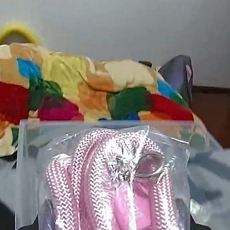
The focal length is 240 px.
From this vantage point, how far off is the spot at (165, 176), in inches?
It's roughly 3.9 in from the lens.
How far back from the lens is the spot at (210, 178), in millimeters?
It's about 356 mm away.
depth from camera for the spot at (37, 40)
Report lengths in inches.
Estimated at 62.6 in.
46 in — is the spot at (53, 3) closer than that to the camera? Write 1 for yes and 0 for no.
0
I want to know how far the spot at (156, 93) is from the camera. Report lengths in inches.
That's 34.0 in.
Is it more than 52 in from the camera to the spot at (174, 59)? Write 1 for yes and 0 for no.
1
